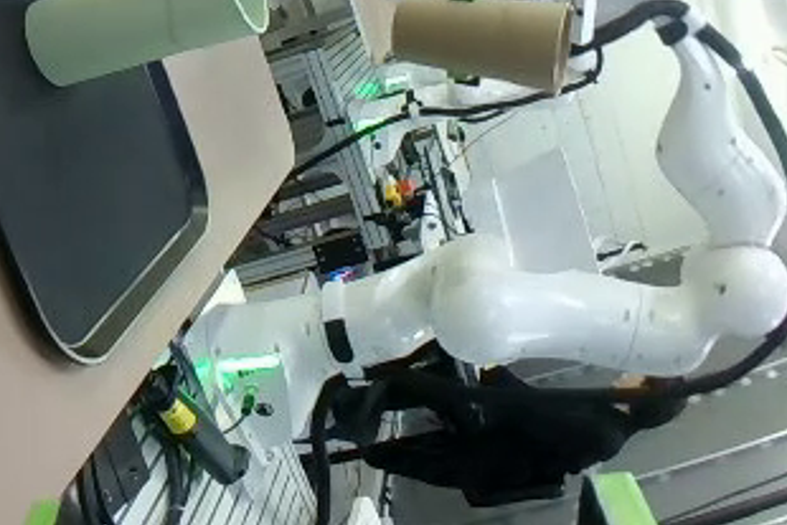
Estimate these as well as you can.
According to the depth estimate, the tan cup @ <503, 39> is 0.806 m from the camera.
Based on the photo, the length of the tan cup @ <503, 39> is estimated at 0.166 m.
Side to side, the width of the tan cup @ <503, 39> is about 0.068 m.
